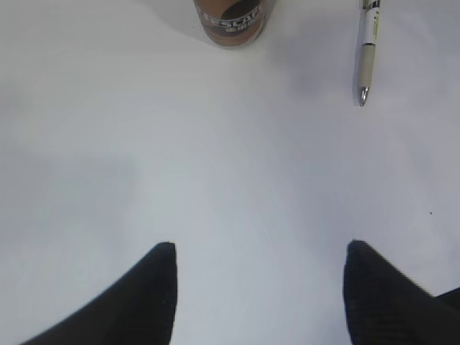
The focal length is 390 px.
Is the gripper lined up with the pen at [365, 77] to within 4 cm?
No
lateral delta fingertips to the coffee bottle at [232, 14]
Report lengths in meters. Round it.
Roughly 0.02 m to the left.
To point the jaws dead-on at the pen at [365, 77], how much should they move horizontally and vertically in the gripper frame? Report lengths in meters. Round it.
It's 0.10 m to the right and 0.02 m up in the gripper's frame.
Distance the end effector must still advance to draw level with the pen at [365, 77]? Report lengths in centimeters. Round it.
Approximately 25 cm.
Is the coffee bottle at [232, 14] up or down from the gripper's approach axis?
Move the gripper up.
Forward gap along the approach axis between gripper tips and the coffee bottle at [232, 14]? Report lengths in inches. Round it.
The coffee bottle at [232, 14]: 8 in.
